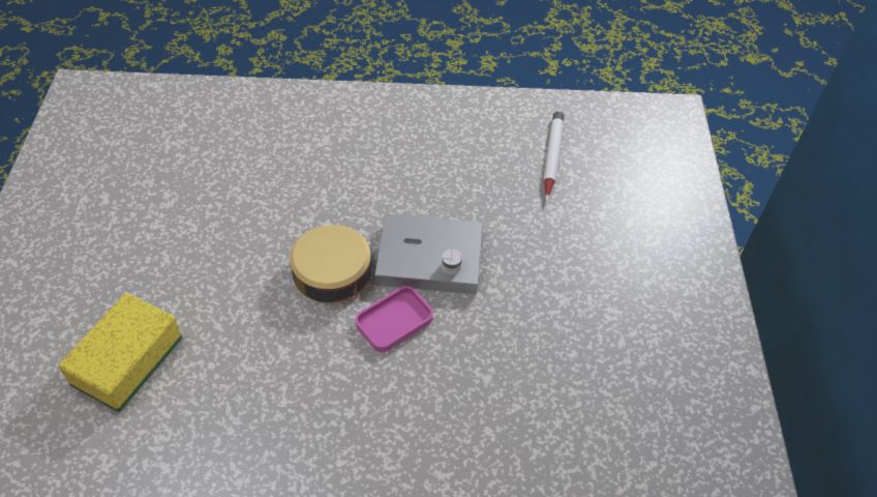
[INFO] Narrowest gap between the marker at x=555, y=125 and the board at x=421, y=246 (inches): 3
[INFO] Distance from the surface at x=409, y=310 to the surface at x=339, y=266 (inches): 3
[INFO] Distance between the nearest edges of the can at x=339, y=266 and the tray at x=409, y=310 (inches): 1
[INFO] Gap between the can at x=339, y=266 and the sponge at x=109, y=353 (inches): 5
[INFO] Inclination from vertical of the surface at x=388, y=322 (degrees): 90
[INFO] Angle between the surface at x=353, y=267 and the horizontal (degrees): 1
